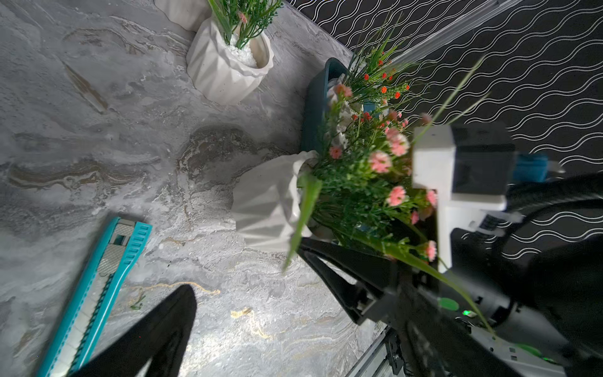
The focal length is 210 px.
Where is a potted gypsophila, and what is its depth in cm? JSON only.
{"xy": [229, 57], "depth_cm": 24.1}
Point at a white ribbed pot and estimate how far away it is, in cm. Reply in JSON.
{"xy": [187, 13], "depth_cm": 28.1}
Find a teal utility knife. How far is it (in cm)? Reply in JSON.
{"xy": [122, 242], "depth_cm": 19.2}
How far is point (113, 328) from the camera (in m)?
0.187
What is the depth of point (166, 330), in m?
0.076
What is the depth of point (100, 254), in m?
0.180
